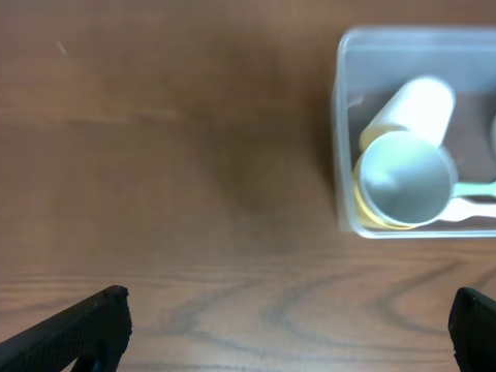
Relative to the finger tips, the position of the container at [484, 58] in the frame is higher.
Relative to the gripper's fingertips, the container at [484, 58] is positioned 0.198 metres right, 0.043 metres up and 0.285 metres forward.
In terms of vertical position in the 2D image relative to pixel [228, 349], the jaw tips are further up.
